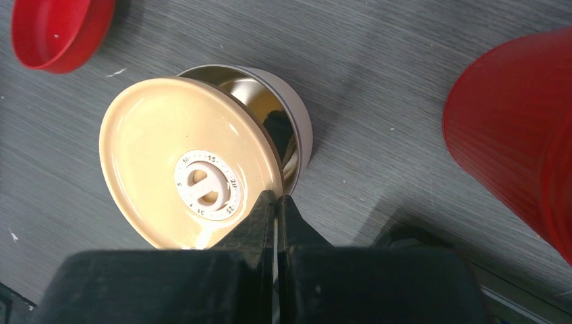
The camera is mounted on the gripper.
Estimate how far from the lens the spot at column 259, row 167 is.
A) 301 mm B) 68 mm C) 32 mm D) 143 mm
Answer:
D
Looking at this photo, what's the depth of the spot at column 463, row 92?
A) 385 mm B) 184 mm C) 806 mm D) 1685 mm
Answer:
B
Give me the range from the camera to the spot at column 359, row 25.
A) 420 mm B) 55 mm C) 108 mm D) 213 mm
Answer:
D
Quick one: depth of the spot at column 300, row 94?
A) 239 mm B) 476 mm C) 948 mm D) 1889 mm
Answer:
A
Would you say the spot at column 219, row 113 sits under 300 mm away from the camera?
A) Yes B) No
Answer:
A
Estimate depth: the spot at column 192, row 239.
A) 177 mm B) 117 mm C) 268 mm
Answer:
A
